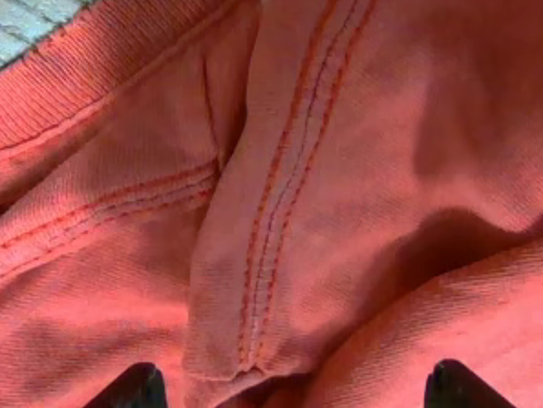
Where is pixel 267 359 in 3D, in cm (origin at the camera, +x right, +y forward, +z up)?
(-0.1, 13.5, -3.5)

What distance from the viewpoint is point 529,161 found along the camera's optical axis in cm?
11.7

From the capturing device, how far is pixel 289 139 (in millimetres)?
112

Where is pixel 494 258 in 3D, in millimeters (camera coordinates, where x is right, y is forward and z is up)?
(47, 125, -12)

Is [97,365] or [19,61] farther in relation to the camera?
[97,365]

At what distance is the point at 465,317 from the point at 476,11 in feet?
0.208

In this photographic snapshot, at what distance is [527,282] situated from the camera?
0.124 metres

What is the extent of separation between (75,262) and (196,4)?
0.189ft

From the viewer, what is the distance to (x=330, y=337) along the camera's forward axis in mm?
134

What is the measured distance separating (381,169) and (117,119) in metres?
0.053

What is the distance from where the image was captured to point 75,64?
0.372ft

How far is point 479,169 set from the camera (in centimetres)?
11.8

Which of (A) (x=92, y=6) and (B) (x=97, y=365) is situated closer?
(A) (x=92, y=6)

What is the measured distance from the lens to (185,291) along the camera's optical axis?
131 mm

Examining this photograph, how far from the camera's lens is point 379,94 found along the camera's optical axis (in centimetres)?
11.2

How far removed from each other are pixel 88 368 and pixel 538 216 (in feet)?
0.343

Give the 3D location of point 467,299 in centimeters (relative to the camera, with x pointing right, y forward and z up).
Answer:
(4.2, 12.5, -2.0)

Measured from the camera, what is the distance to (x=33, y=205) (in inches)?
4.61

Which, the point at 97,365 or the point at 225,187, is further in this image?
the point at 97,365

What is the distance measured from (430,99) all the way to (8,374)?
0.109 metres

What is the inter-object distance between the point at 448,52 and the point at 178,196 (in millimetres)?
59
